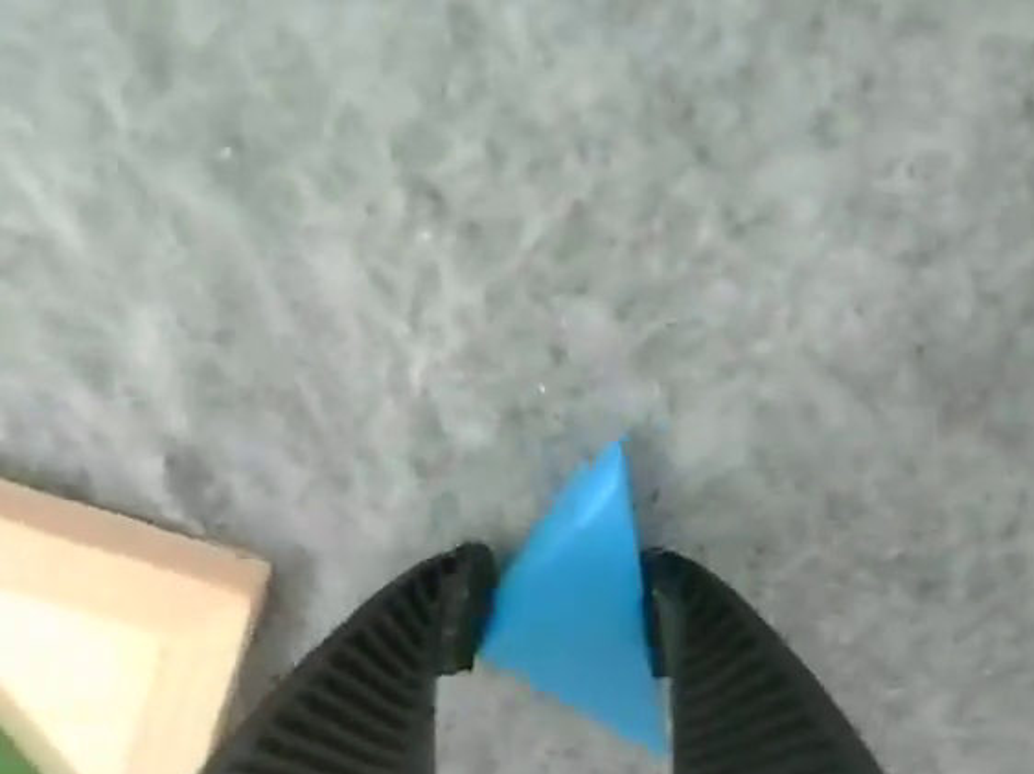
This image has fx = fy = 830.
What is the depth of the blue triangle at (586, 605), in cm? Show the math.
Actual size ≈ 2.4 cm
Endpoints: (486, 620), (649, 597)
Size in the image = √((649 - 486)² + (620 - 597)²) = 165 px
Depth = focal length · actual size / size in the image = 830 · 2.4 / 165 = 12.1 cm
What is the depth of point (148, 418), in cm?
11.5
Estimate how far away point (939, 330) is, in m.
0.129
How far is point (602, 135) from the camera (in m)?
0.112
